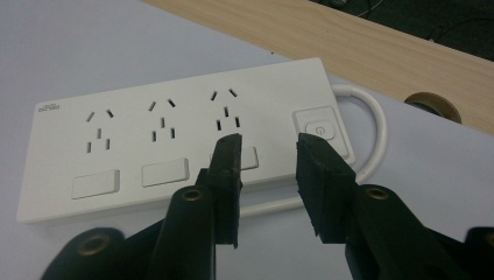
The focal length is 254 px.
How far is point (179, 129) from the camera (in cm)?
17.1
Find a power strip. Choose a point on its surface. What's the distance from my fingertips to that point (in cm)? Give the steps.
Where the fingertips would meet: pixel (266, 154), depth ~ 11.2 cm
Power strip: pixel (175, 144), depth ~ 16.7 cm
Forward = object depth - fingertip depth = 16.7 - 11.2 = 5.5 cm
Right of the fingertips ~ -5.6 cm
Down from the fingertips ~ -0.3 cm
Straight-line distance = sqrt(forward**2 + right**2 + down**2) = sqrt(5.5**2 + (-5.6)**2 + (-0.3)**2) = 7.9 cm
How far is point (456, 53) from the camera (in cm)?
24.5
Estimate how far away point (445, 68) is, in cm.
23.9
